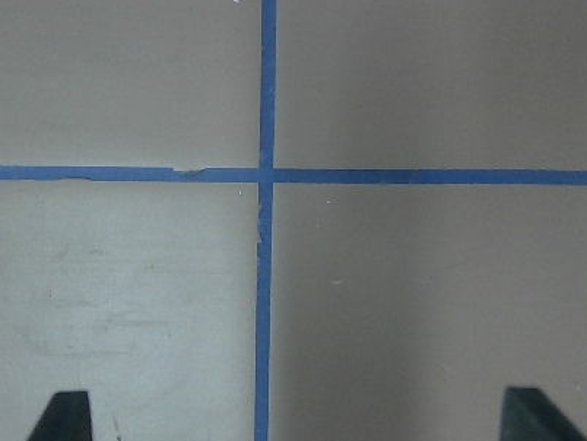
Query: How far away does the spot at (384,263) sit from the point where this was shot? (Unit: m)
Result: 0.48 m
Query: How far into the scene is the spot at (53,184), counting from the camera? (Unit: m)
Result: 0.46 m
Query: The spot at (535,399): more than 0.07 m from the lens or not? Reply YES or NO.
Result: YES
